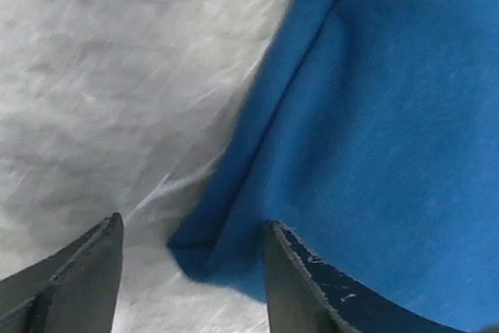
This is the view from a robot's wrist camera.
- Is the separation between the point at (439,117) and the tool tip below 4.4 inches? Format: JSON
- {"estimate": true}
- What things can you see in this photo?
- Blue fabric, a pale grey surface, two dark gripper fingers
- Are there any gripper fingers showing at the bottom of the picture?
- Yes, two dark ones.
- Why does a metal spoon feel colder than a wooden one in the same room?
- Metal conducts heat away from your hand faster than wood does.
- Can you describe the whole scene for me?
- A piece of blue fabric with a folded edge lies on a mottled pale grey surface, covering much of the right side. Two dark gripper fingers reach in from the bottom, with one of them overlapping the fabric.
